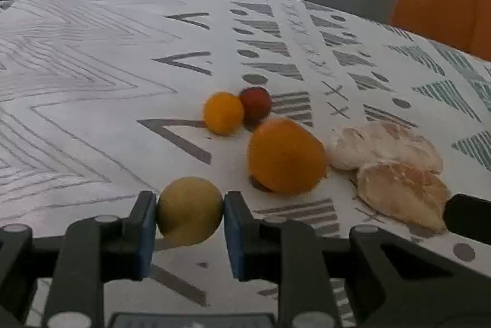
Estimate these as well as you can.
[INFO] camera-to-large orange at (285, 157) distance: 8.0 inches
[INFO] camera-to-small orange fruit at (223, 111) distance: 9.6 inches
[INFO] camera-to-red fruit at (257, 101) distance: 10.1 inches
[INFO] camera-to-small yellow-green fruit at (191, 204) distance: 5.5 inches
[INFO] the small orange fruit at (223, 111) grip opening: 1.0 inches
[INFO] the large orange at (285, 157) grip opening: 1.7 inches
